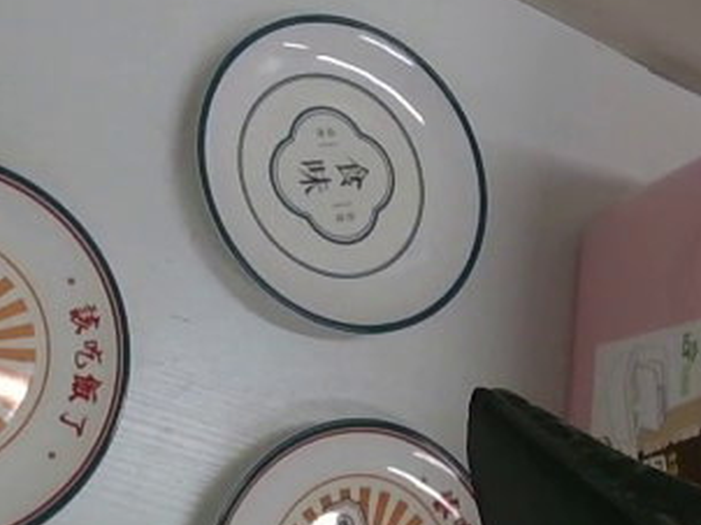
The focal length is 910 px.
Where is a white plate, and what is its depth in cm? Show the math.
Location: (342, 163)
Edges: (269, 26), (416, 321)
Size in the image = sqrt((416 - 269)^2 + (321 - 26)^2) = 330 px
Actual size: about 18.0 cm
Depth = focal length * actual size / size in the image = 910 * 18.0 / 330 = 49.6 cm
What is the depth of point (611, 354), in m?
0.51
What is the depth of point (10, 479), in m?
0.40
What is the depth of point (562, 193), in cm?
57.4
